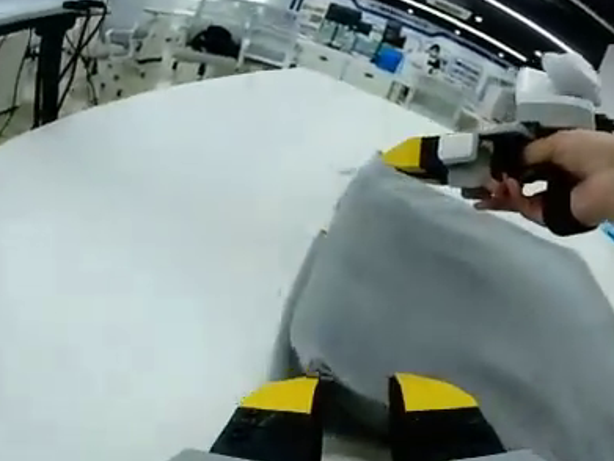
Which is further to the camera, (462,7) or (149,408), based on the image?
(462,7)

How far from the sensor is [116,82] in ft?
8.448

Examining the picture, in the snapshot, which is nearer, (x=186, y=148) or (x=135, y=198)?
(x=135, y=198)

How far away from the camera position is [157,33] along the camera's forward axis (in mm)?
2699

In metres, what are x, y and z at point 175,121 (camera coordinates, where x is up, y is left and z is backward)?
(0.121, 0.155, -0.347)

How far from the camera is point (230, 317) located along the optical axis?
6.53 inches

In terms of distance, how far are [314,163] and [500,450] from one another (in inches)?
13.15

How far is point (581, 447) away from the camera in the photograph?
4.71 inches

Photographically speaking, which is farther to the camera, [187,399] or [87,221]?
[87,221]

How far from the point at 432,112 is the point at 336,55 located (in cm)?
93.9

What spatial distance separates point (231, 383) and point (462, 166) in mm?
216

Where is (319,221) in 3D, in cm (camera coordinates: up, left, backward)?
(0.7, -1.0, -26.7)

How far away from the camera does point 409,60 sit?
2937 millimetres

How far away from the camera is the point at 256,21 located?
7.866 ft

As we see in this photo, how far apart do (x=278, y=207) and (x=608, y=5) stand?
430.1 cm

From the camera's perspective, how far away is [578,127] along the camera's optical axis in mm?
169

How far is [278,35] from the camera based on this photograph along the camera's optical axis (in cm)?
246.9

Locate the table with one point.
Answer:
(84, 268)

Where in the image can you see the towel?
[484, 315]
